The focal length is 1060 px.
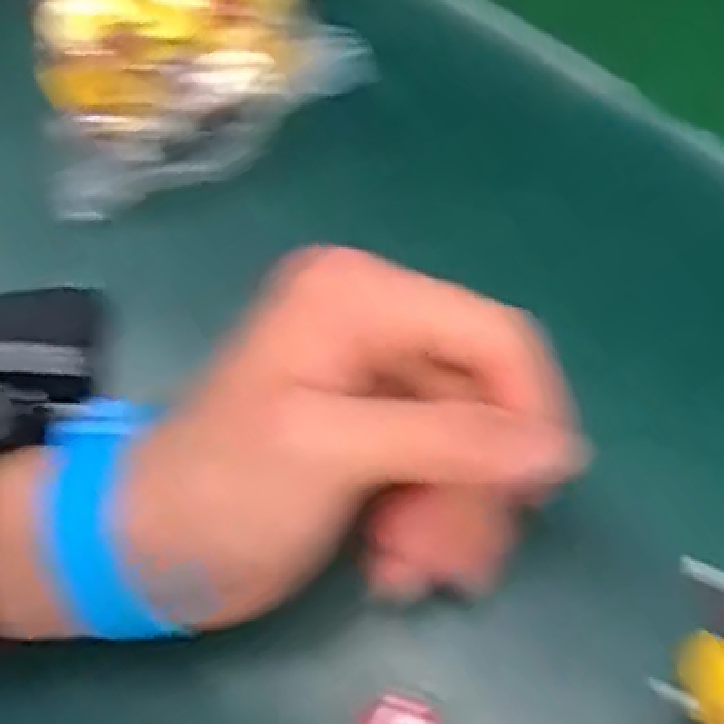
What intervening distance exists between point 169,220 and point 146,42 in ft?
0.225

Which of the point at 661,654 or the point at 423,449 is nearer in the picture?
the point at 423,449

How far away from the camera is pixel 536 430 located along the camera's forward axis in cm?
26.4

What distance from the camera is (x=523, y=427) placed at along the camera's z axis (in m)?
0.262

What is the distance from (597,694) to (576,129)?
0.189 m

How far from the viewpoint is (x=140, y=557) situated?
10.43 inches

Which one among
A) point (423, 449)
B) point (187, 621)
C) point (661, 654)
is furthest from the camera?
point (661, 654)

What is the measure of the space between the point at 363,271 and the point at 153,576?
0.091 metres

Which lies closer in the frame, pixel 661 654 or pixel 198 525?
pixel 198 525

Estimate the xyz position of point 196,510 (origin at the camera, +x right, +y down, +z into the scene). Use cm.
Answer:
(-3.9, 3.3, 25.4)

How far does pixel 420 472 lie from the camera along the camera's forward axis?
25.5cm

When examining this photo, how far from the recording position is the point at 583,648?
1.156ft

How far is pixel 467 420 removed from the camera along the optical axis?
256 mm

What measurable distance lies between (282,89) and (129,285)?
87 millimetres

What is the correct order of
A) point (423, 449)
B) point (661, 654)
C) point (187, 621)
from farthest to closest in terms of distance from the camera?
point (661, 654) > point (187, 621) > point (423, 449)

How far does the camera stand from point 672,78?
1.868 ft

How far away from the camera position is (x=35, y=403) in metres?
0.288

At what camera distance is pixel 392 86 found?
0.402m

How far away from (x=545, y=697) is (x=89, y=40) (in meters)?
0.276

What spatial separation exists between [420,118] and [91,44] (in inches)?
4.97

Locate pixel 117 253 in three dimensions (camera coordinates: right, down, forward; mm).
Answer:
(-85, -39, 368)

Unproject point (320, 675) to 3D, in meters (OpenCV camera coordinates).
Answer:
(-0.014, 0.100, 0.364)
